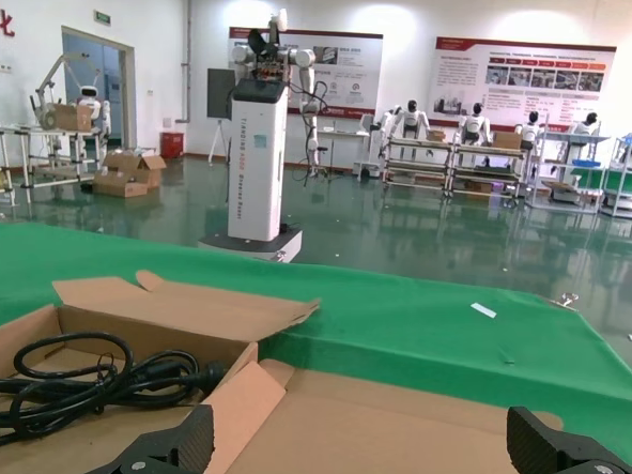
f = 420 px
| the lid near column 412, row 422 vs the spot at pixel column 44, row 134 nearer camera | lid near column 412, row 422 |
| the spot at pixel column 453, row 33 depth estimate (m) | 6.04 |
